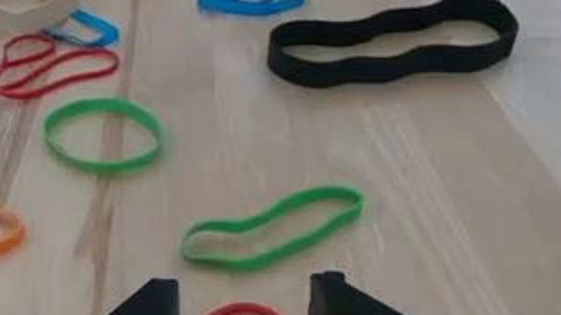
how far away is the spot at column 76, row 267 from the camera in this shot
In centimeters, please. Roughly 21.4 centimeters from the viewpoint.
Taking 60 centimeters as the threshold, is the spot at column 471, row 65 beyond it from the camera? No
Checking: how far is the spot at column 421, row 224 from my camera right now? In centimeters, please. Estimated at 24.5 centimeters.
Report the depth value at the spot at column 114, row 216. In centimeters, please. It's about 23.6 centimeters away.
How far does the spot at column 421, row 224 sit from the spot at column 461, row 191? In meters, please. It comes to 0.028 meters.
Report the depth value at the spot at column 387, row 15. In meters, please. Estimated at 0.368 meters.
